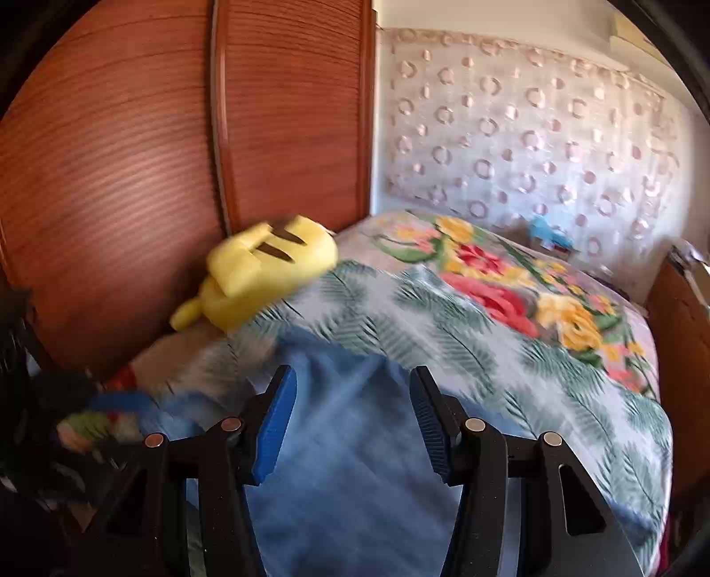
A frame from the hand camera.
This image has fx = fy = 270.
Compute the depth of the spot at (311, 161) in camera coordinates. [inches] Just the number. 33.9
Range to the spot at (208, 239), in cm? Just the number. 67.4
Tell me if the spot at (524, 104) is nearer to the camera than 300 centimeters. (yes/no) Yes
